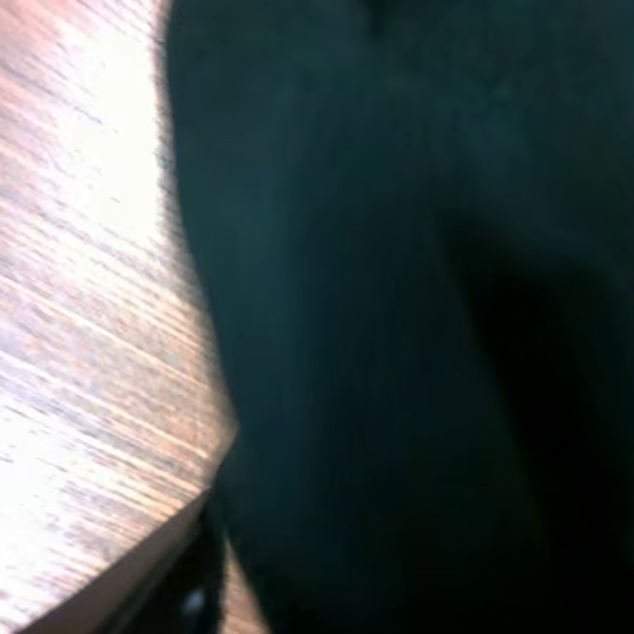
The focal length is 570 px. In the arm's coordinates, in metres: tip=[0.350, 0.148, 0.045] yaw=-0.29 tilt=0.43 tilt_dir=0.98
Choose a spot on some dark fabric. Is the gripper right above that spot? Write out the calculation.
Dark fabric: pixel (562, 217)
Going straight down, the gripper lands at: (351, 441)
Gap right in the image: about 0.057 m
Gap up in the image: about 0.058 m
Image right, in the arm's axes = (cos(yaw), sin(yaw)) = (cos(-0.29), sin(-0.29)) = (0.958, -0.286)
Image up, in the arm's axes = (-sin(yaw), cos(yaw)) = (0.286, 0.958)
Move = gap right * image right + gap up * image up = 0.057 * (0.958, -0.286) + 0.058 * (0.286, 0.958) = (0.071, 0.039) m
New position = tip + move = (0.350, 0.148) + (0.071, 0.039) = (0.421, 0.187) m
Distance to move = sqrt(0.071^2 + 0.039^2) = 0.081 m
Lined up (within 0.02 m)? 0.081 >= 0.02, so no
